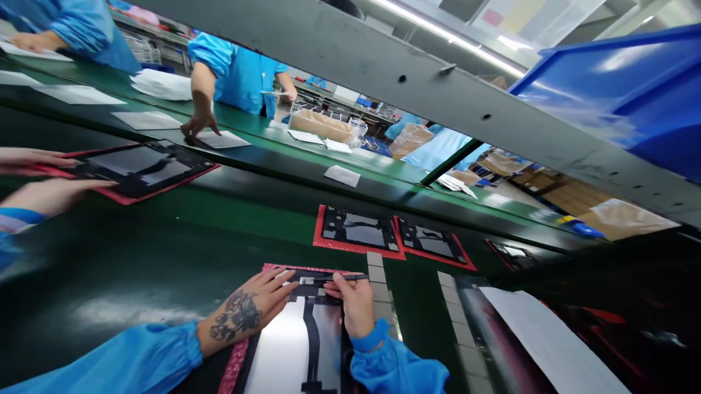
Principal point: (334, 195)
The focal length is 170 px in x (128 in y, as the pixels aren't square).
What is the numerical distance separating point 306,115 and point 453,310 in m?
1.741

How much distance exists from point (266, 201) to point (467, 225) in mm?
1038

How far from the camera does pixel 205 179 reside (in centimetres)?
51.2

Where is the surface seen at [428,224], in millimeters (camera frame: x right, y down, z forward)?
(407, 168, 735)

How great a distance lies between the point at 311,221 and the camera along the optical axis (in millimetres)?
507

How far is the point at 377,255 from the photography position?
1.570 feet

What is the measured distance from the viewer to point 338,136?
124.8 cm

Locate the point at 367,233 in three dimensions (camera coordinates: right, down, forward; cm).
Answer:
(10.6, 16.0, 54.3)

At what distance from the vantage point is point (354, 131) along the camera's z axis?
4.431 feet

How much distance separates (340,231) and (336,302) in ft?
0.723

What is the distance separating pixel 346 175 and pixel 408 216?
14.57 inches

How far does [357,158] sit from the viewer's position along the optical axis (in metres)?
1.110

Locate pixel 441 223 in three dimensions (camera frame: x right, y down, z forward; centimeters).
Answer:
(50.7, 17.8, 80.5)

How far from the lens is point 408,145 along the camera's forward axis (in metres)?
3.462

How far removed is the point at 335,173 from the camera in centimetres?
79.9

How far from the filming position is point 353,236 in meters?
0.511

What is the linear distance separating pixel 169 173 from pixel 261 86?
97.7 centimetres

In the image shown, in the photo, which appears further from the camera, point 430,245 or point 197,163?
point 430,245

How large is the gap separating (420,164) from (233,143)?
147.7 centimetres
